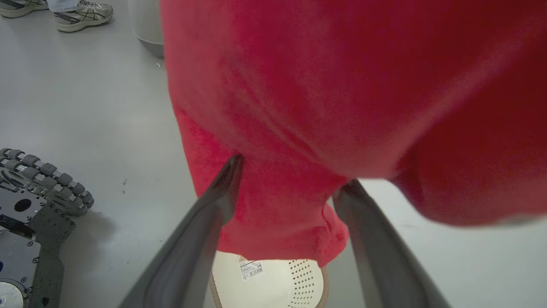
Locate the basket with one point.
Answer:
(274, 278)

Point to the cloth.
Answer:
(299, 107)

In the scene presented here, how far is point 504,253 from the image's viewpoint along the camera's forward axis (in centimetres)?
35.0

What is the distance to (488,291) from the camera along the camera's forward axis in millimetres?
366
